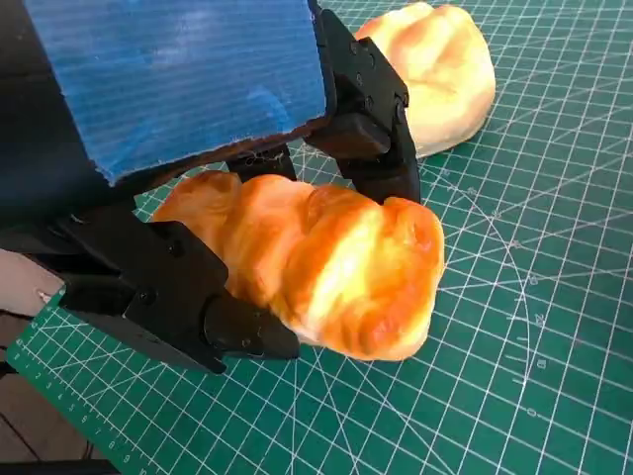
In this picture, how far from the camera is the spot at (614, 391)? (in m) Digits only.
0.119

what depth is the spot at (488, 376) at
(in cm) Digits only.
13.0

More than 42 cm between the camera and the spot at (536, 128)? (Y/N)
N

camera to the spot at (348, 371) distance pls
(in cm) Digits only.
14.2

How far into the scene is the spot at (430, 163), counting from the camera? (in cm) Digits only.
18.5

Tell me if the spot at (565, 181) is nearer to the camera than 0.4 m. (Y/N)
Y

